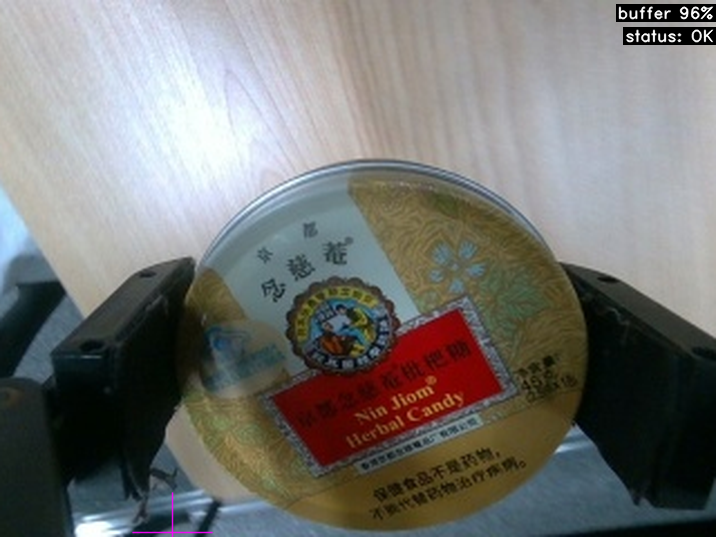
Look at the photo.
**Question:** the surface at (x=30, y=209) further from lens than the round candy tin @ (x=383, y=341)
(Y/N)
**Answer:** Y

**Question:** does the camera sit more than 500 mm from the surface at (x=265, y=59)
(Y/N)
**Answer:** N

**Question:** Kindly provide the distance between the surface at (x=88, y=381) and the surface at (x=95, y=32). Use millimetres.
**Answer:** I get 190 mm.

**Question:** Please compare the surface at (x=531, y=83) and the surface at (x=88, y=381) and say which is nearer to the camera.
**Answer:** That would be the surface at (x=88, y=381).

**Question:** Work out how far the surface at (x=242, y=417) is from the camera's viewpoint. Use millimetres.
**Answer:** The surface at (x=242, y=417) sits about 84 mm away.

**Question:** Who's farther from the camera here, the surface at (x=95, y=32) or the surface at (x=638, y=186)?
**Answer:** Looks like the surface at (x=638, y=186).

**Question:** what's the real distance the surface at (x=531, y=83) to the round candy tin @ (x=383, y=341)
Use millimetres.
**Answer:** 179 mm or so.

